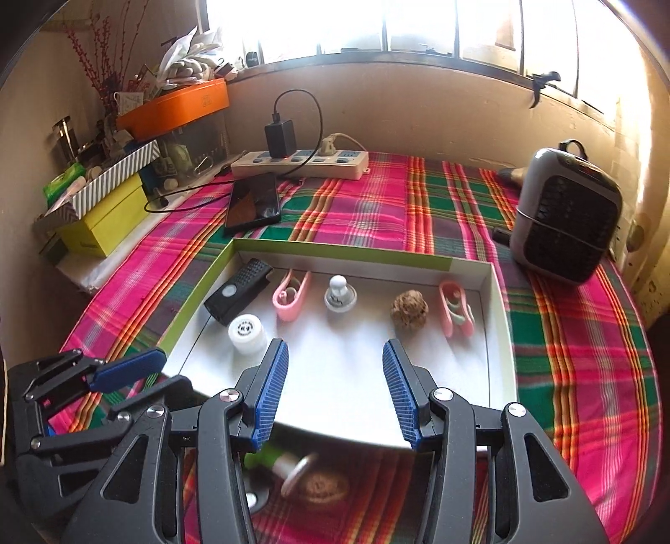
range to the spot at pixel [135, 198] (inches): 14
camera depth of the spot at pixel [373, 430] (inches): 6
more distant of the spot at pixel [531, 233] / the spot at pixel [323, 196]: spot at pixel [323, 196]
